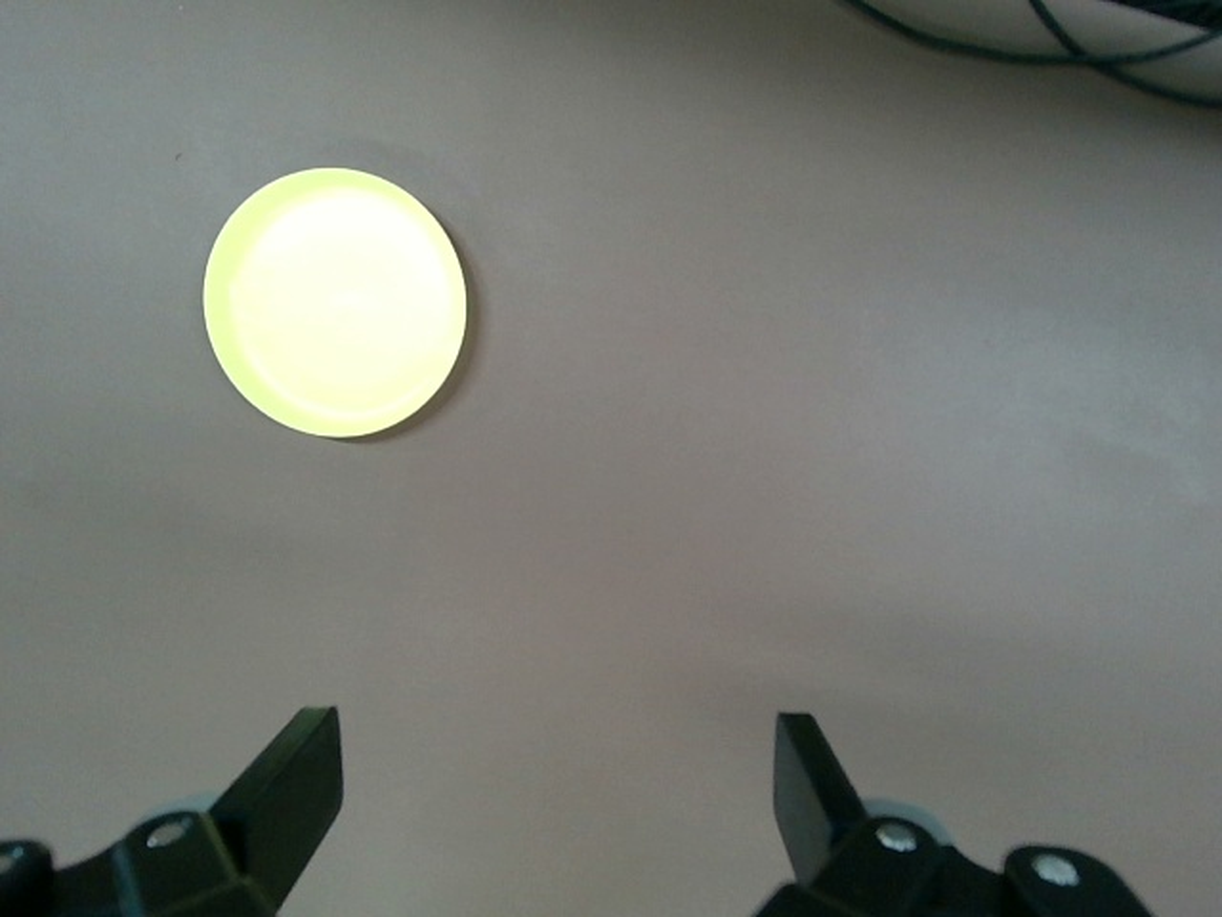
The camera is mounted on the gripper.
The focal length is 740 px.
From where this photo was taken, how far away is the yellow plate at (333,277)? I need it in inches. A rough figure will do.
Approximately 21 in
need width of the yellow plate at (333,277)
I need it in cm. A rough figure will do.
Approximately 18 cm
